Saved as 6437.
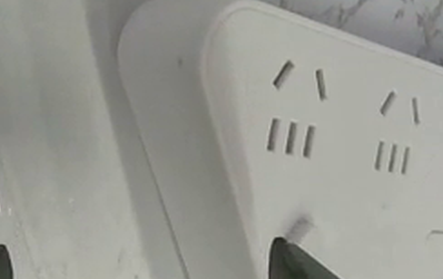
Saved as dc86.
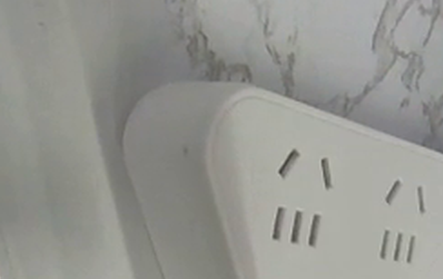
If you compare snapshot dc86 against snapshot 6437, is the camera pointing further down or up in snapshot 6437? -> down
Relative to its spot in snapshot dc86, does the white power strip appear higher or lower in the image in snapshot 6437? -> higher
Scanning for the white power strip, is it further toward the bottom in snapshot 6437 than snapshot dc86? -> no
